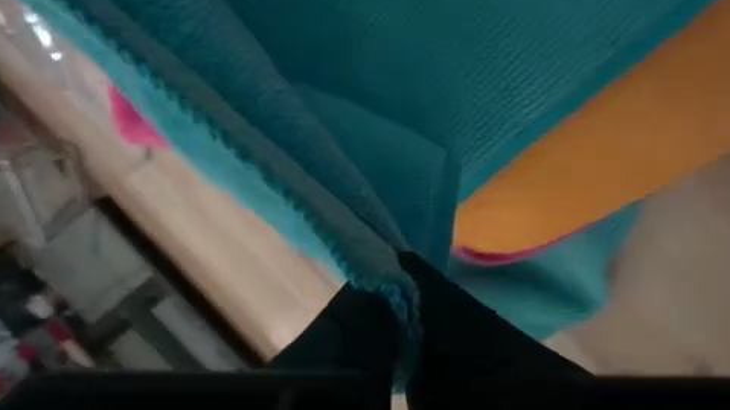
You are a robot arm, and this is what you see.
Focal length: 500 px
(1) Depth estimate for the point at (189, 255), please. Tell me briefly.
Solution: Around 45.4 centimetres.
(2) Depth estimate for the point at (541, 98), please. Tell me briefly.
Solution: Around 13.6 centimetres.
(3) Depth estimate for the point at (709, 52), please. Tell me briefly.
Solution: Around 11.9 centimetres.
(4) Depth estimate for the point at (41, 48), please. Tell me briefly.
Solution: Around 40.7 centimetres.
